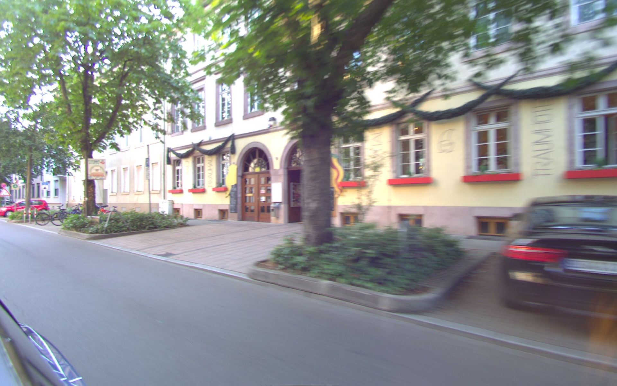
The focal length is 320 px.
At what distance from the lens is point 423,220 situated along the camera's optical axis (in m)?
10.9

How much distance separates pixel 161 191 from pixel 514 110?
2031 cm

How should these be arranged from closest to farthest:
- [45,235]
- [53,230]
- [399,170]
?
1. [399,170]
2. [45,235]
3. [53,230]

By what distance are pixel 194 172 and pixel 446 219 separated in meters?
14.6

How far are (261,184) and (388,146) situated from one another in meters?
6.94

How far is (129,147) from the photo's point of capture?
82.5ft

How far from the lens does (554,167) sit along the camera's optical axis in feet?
27.2

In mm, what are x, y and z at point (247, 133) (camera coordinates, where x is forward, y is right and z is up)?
(16073, -2817, 2866)

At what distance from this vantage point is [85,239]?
1162 cm

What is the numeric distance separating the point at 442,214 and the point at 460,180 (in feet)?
3.68

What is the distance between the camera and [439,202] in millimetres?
10110

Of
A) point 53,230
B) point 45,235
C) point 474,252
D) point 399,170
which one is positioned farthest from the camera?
point 53,230

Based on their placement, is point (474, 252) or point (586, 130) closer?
point (474, 252)

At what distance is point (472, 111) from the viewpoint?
31.5 feet

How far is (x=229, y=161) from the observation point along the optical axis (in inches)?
676

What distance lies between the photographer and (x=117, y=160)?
26672 mm

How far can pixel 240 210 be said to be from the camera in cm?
1673

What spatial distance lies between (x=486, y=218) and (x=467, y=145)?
7.13 ft

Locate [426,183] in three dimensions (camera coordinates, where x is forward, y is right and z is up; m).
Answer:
(10.37, 3.97, 0.25)

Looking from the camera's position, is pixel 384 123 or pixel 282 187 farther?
pixel 282 187

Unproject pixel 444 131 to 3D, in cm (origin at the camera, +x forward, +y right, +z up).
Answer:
(1003, 440, 184)

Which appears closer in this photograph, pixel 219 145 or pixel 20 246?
pixel 20 246

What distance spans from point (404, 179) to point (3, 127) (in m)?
23.8
